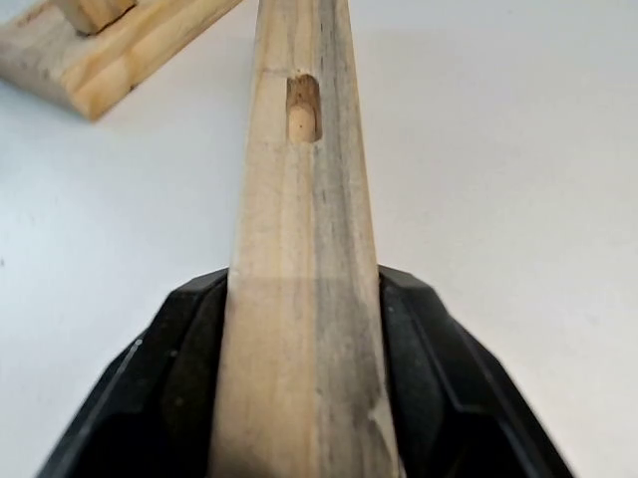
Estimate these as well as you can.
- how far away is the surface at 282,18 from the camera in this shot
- About 129 mm.
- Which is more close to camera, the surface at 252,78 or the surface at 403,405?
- The surface at 403,405.
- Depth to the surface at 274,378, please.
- About 68 mm.
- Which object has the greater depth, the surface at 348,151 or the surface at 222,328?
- The surface at 348,151.
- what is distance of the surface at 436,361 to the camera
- About 56 mm.
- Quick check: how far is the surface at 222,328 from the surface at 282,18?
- About 131 mm.
